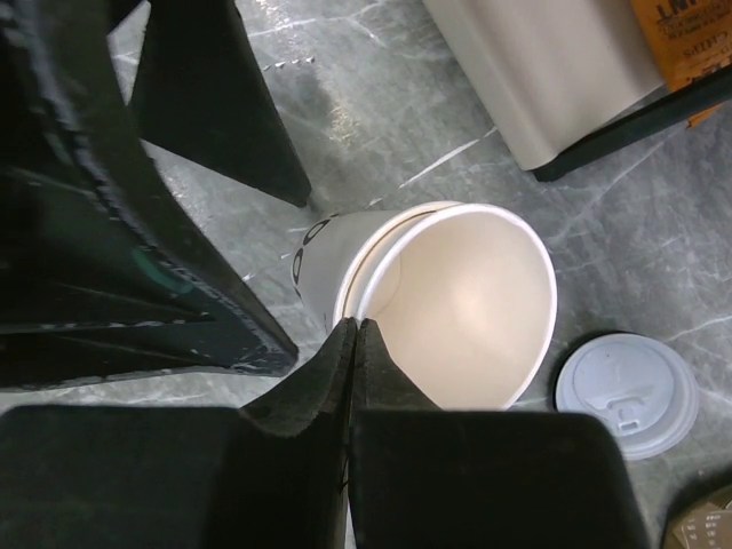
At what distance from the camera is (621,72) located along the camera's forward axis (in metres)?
0.28

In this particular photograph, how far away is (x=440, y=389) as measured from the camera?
184 mm

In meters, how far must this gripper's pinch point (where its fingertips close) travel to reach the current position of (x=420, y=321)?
0.06

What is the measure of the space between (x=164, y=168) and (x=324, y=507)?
0.29m

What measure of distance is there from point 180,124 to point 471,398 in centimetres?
16.0

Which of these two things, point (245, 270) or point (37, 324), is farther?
point (245, 270)

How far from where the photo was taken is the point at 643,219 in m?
0.33

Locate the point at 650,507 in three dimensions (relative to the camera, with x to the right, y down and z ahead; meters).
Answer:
(0.233, 0.199, 0.376)

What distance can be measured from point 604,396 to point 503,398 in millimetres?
197

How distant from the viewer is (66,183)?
0.07 m

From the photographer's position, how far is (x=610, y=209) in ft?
1.07

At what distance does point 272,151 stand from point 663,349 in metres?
0.29

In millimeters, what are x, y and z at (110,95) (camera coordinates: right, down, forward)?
(-42, -28, 71)

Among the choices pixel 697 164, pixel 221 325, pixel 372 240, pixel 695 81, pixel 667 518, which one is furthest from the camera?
pixel 667 518

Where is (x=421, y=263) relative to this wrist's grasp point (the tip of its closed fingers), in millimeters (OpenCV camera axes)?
(27, -22, 57)

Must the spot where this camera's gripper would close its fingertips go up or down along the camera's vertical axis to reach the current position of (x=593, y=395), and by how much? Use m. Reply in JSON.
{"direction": "down", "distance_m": 0.073}

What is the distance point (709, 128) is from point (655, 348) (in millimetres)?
163

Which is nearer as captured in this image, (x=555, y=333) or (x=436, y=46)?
(x=436, y=46)

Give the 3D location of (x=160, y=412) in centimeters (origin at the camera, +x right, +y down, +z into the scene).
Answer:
(-1.6, 1.1, 3.4)

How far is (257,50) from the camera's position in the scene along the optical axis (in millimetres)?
290

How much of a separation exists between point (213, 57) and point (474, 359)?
0.510ft

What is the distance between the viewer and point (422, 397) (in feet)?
0.27

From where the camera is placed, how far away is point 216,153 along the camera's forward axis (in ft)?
0.62

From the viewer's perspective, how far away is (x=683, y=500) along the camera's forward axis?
377mm

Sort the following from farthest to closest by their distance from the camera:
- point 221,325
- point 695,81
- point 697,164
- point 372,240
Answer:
point 697,164 > point 695,81 > point 372,240 > point 221,325

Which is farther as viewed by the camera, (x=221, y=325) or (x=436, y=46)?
(x=436, y=46)

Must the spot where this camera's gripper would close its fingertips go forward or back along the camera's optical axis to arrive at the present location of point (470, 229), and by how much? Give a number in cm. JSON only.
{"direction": "forward", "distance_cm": 3.1}
